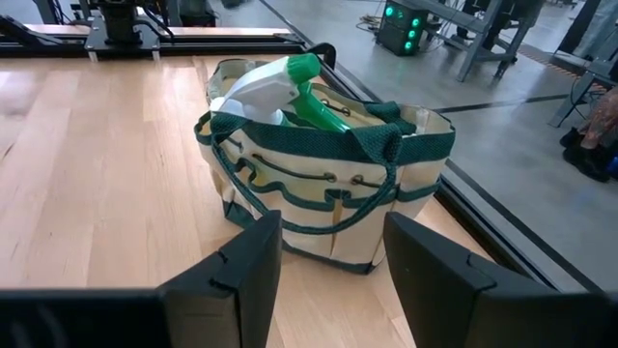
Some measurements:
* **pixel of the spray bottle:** 275,86
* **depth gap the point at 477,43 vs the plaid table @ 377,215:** not in the image
